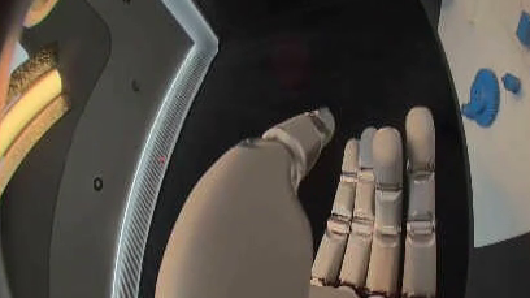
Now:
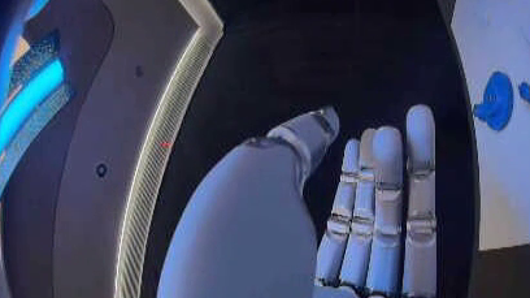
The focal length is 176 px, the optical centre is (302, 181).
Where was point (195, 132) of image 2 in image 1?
[191, 146]
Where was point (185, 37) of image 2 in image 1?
[180, 52]
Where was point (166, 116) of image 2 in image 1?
[163, 130]
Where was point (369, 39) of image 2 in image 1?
[360, 49]
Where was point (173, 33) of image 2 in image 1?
[169, 48]
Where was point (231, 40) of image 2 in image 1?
[226, 56]
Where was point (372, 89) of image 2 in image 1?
[363, 97]
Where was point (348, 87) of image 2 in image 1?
[340, 97]
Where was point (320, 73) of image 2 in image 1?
[312, 84]
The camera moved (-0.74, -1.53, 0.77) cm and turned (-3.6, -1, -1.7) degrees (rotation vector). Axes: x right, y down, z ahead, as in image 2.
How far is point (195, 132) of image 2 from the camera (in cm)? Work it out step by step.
Match in image 1: (191, 146)
Lens distortion: too large to triangulate
Depth ≈ 109.1 cm
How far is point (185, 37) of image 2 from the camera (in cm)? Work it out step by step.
Match in image 1: (180, 52)
Lens distortion: too large to triangulate
Depth ≈ 119.8 cm
